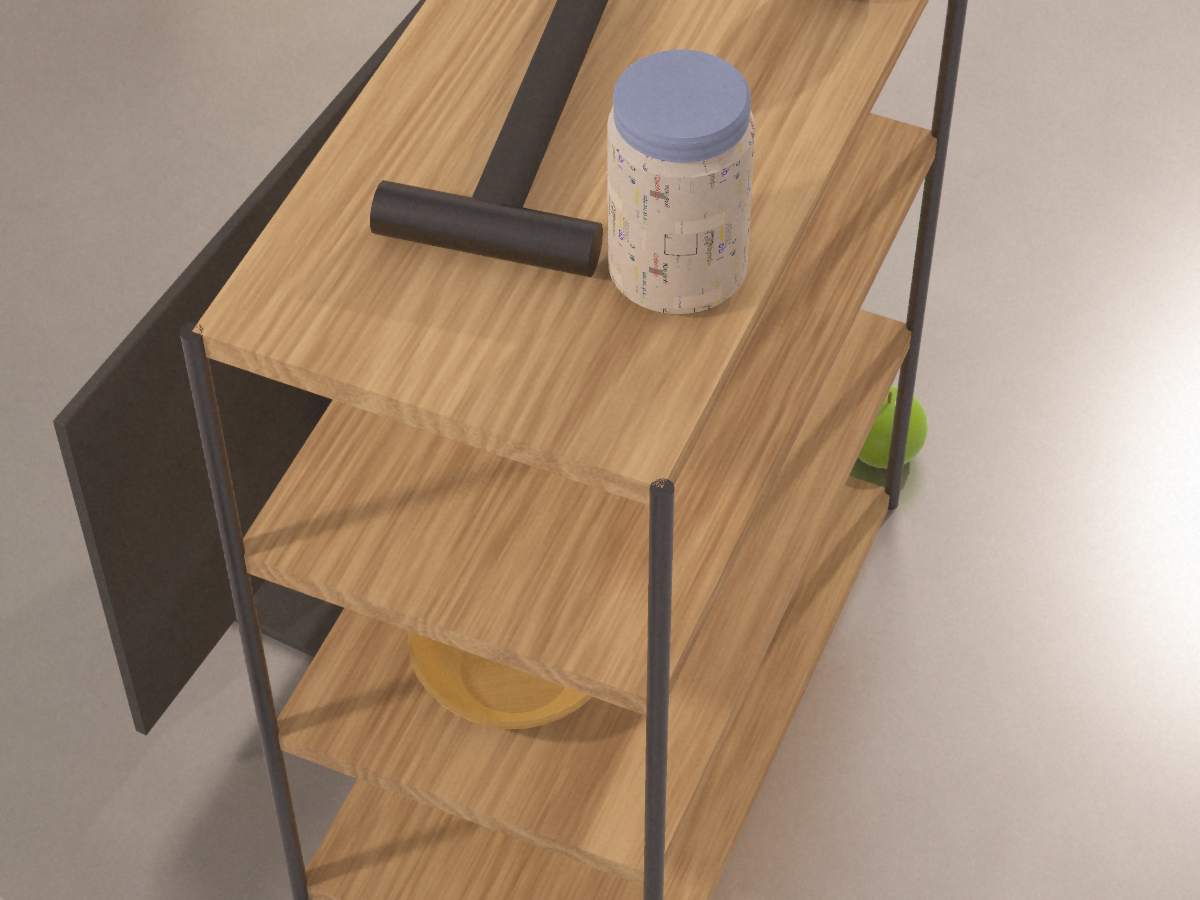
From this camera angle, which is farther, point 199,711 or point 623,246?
point 199,711

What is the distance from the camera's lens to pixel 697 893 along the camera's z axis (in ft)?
5.33

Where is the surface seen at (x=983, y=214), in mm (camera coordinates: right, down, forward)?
(302, -185, 2020)

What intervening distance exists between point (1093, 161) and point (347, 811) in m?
0.83

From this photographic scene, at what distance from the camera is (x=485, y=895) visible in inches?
63.92

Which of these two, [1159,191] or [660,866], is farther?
[1159,191]

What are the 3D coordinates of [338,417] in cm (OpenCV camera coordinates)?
(-14.4, -1.8, 141.6)

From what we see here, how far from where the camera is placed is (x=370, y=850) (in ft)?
5.39

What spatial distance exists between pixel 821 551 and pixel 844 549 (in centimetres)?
1.6

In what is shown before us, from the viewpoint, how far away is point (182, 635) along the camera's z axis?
63.88 inches

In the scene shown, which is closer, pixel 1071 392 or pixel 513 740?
pixel 513 740

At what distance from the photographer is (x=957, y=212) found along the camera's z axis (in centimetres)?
202.1

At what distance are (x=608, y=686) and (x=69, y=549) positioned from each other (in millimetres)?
640

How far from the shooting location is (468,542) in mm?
1361

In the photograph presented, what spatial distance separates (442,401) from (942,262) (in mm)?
872

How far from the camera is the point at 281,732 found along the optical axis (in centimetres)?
149.4

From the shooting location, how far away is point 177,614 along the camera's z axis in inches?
63.17
